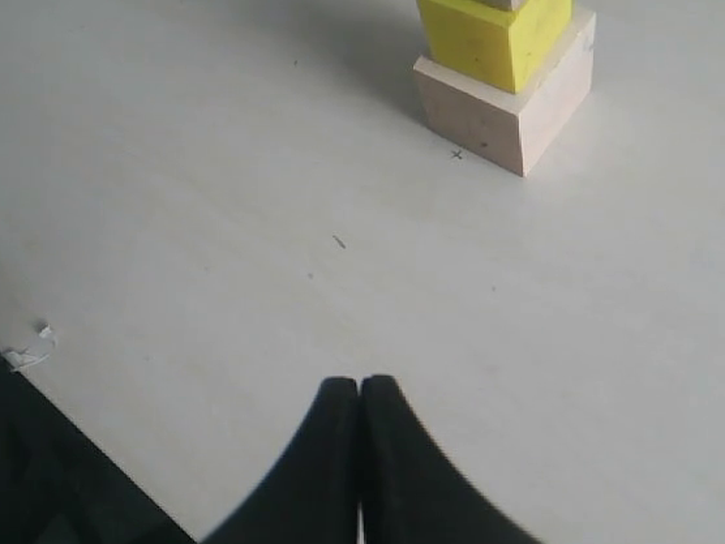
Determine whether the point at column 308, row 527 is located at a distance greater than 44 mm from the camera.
Yes.
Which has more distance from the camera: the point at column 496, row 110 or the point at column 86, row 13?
It would be the point at column 86, row 13.
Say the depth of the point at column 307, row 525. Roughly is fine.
The point at column 307, row 525 sits about 72 mm away.
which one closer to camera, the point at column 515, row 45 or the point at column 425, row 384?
That would be the point at column 515, row 45.
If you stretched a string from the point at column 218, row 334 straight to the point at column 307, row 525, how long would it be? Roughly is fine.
Roughly 412 mm.
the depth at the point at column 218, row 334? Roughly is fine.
Its depth is about 472 mm.
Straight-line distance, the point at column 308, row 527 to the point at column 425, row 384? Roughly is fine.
About 353 mm.
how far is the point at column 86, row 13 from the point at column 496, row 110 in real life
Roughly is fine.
Just about 455 mm.
